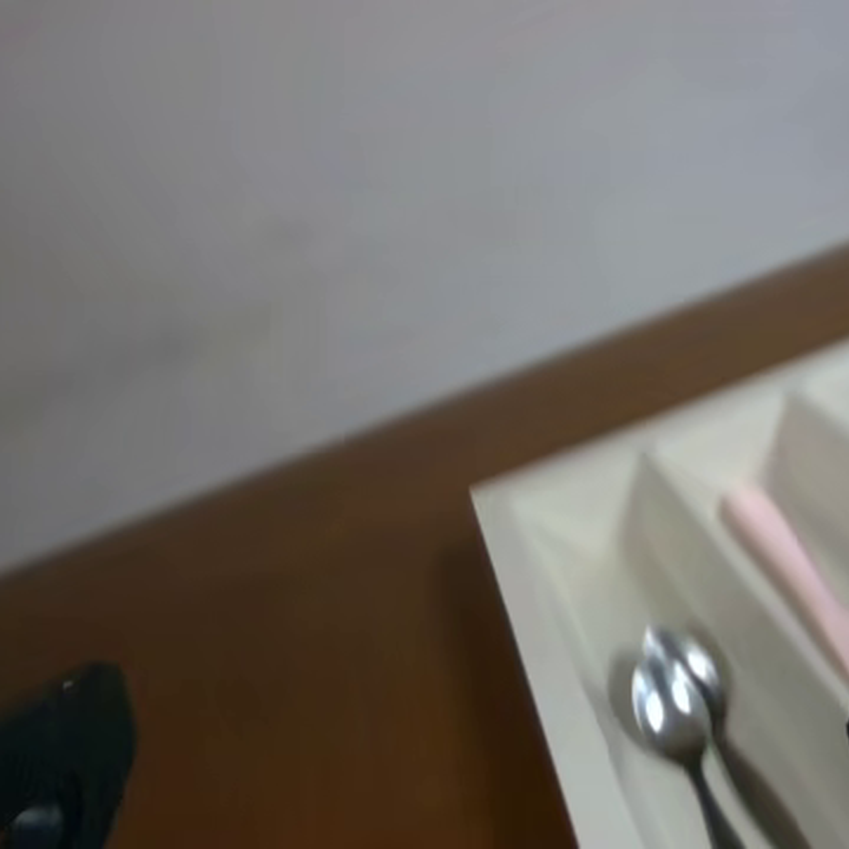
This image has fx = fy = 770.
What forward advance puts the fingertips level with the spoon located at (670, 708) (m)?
0.142 m
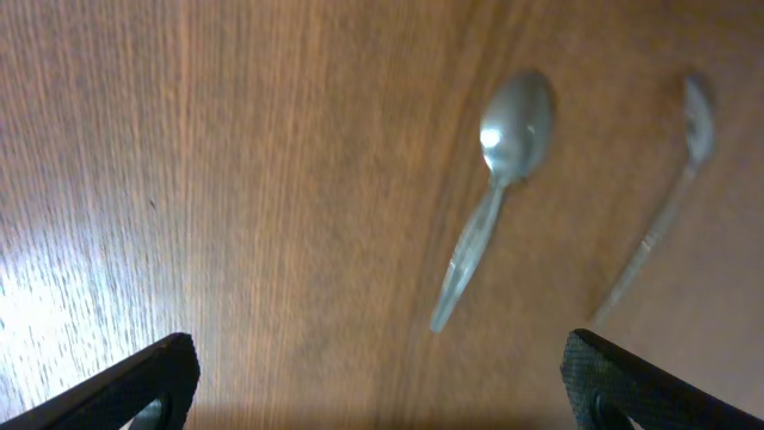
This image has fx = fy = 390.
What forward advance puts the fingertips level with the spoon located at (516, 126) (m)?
0.098 m
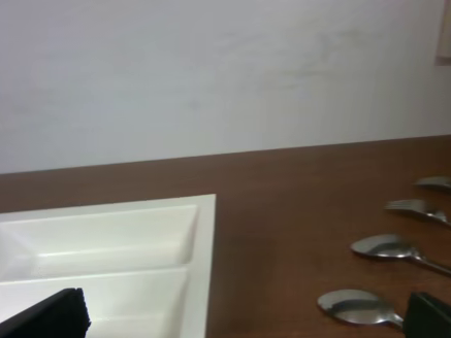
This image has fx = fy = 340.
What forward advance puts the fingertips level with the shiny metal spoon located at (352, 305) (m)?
0.155 m
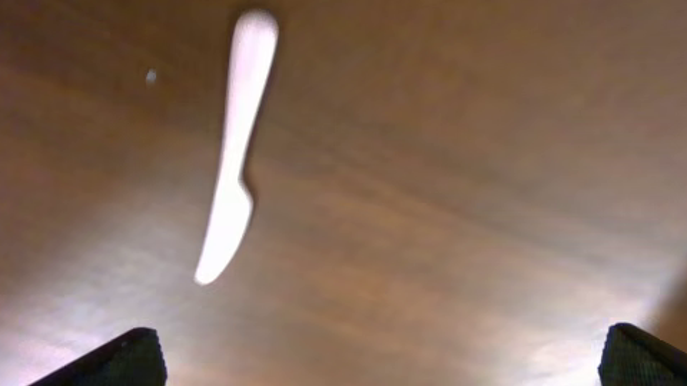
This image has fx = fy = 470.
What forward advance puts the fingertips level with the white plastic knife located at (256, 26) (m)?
0.179 m
